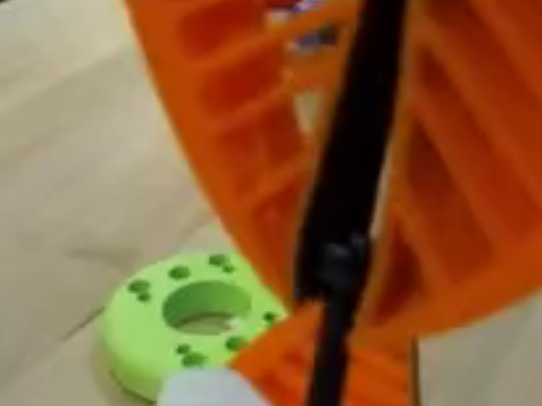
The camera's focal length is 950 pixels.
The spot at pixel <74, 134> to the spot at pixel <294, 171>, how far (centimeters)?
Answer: ~46.8 centimeters
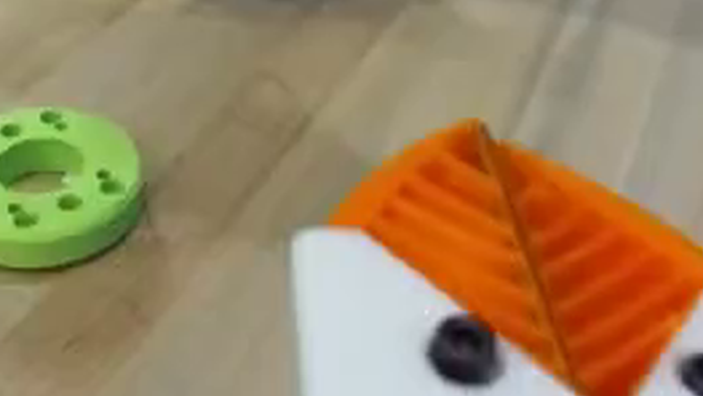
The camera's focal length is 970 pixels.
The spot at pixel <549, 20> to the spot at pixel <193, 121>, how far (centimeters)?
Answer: ~23.2 centimeters
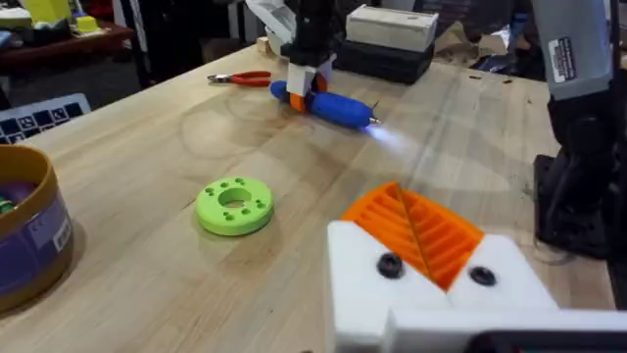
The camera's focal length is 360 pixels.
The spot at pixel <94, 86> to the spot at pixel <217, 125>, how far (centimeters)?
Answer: ~300.6 centimeters
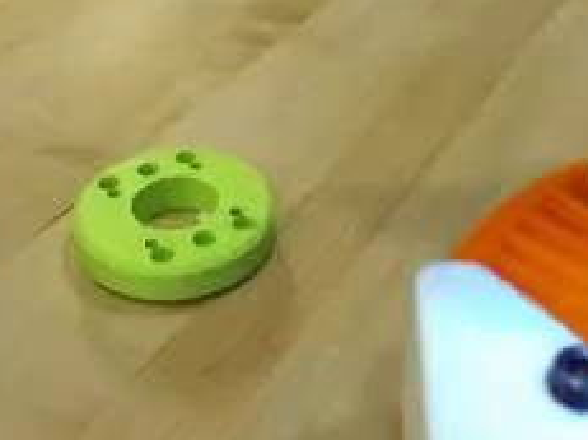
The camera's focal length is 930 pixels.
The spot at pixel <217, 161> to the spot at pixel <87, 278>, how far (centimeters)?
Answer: ~8.0 centimeters
